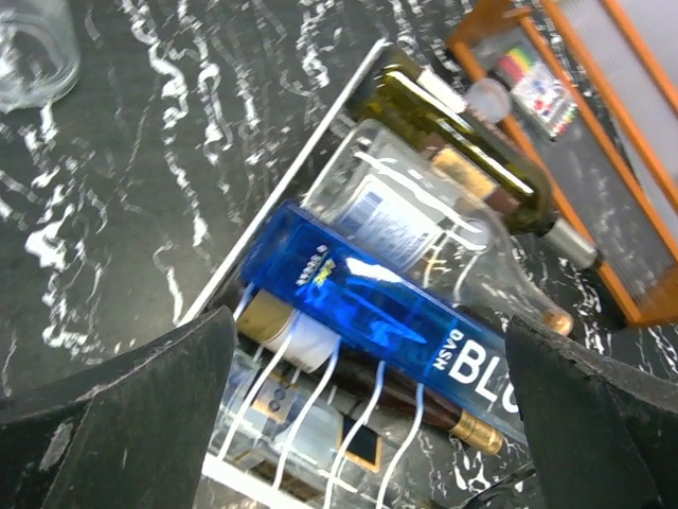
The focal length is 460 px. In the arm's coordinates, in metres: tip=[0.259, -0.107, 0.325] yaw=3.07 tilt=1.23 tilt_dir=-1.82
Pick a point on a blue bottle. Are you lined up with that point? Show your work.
Blue bottle: pixel (388, 308)
Spot straight below the gripper: (220, 374)
Offset right in the picture ≈ 0.084 m
Offset up in the picture ≈ 0.036 m
Picture right, in the arm's axes = (cos(yaw), sin(yaw)) = (cos(3.07), sin(3.07)) = (-0.997, 0.072)
Picture up, in the arm's axes = (-sin(yaw), cos(yaw)) = (-0.072, -0.997)
Move = offset right × picture right + offset up × picture up = 0.084 × (-0.997, 0.072) + 0.036 × (-0.072, -0.997) = (-0.086, -0.030) m
Target = tip + move = (0.259, -0.107) + (-0.086, -0.030) = (0.173, -0.137) m
Length of the move = √((-0.086)² + (-0.030)²) = 0.091 m
Lined up (within 0.02 m)? 0.091 ≥ 0.02, so no
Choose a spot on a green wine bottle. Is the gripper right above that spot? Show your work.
Green wine bottle: pixel (462, 159)
Spot straight below the gripper: (220, 374)
Offset right in the picture ≈ 0.156 m
Offset up in the picture ≈ 0.171 m
Picture right, in the arm's axes = (cos(yaw), sin(yaw)) = (cos(3.07), sin(3.07)) = (-0.997, 0.072)
Picture up, in the arm's axes = (-sin(yaw), cos(yaw)) = (-0.072, -0.997)
Move = offset right × picture right + offset up × picture up = 0.156 × (-0.997, 0.072) + 0.171 × (-0.072, -0.997) = (-0.168, -0.159) m
Target = tip + move = (0.259, -0.107) + (-0.168, -0.159) = (0.091, -0.266) m
Length of the move = √((-0.168)² + (-0.159)²) = 0.231 m
Lined up (within 0.02 m)? 0.231 ≥ 0.02, so no
